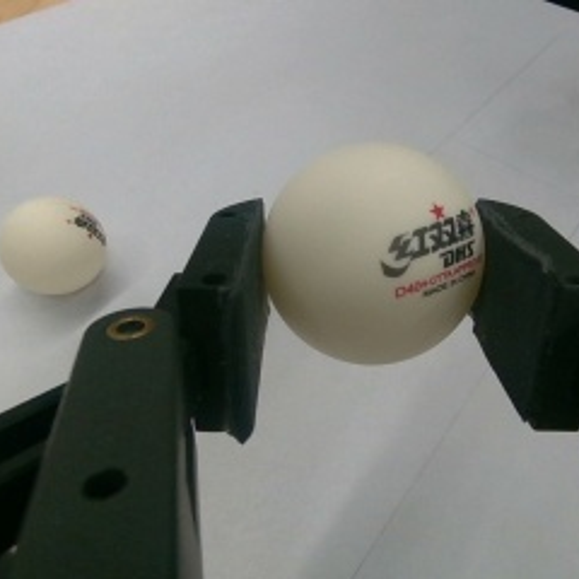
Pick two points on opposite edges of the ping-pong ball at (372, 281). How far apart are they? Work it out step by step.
Actual span ≈ 4.4 cm
Endpoints: (372, 143), (372, 363)
Span in pixels = 363 − 143 = 220 px
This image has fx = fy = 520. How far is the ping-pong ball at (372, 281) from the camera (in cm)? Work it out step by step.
Depth = focal length × actual span ÷ span in pixels = 520 × 4.4 ÷ 220 = 10.4 cm
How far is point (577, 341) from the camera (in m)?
0.083
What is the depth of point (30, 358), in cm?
20.1
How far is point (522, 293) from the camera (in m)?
0.091
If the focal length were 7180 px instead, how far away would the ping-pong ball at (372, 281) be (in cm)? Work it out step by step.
Depth = focal length × actual span ÷ span in pixels = 7180 × 4.4 ÷ 220 = 143.6 cm
